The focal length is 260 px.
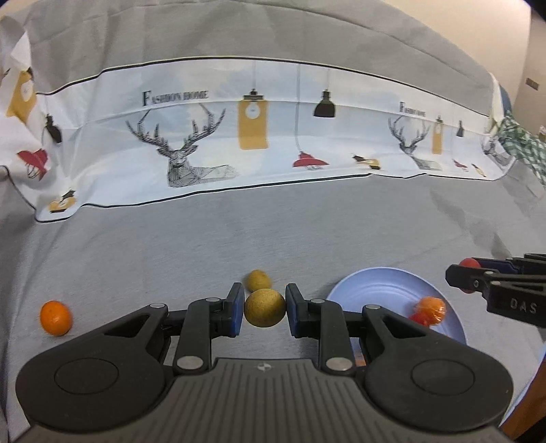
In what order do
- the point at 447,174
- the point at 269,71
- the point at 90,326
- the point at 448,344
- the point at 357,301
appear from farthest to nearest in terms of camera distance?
the point at 447,174, the point at 269,71, the point at 357,301, the point at 90,326, the point at 448,344

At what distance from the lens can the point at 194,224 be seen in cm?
35.1

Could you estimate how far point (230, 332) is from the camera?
0.338 ft

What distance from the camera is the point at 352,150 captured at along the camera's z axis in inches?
22.76

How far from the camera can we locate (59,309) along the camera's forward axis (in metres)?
0.191

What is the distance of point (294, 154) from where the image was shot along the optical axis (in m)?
0.524

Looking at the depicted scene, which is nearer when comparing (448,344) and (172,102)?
(448,344)

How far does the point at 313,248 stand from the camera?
34.9 cm

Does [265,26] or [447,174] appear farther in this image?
[447,174]

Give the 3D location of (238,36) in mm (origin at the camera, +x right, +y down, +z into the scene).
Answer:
(-55, -373, 390)

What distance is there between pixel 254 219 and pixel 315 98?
33.5cm

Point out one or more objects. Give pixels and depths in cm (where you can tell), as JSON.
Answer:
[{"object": "white printed band", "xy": [273, 136]}, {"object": "mandarin", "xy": [56, 317], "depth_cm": 18.4}, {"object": "round tan-yellow fruit", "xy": [264, 308], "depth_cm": 13.2}, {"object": "green checked fabric", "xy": [522, 143]}]

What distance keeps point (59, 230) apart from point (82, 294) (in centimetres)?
13.5

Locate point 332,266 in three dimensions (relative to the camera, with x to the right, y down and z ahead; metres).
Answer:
(0.087, 0.050, 0.328)

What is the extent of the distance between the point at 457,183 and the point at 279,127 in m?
0.539

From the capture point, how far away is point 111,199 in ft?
1.166

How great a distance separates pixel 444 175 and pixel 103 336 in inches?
31.75

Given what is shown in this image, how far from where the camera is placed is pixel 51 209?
32.0 centimetres
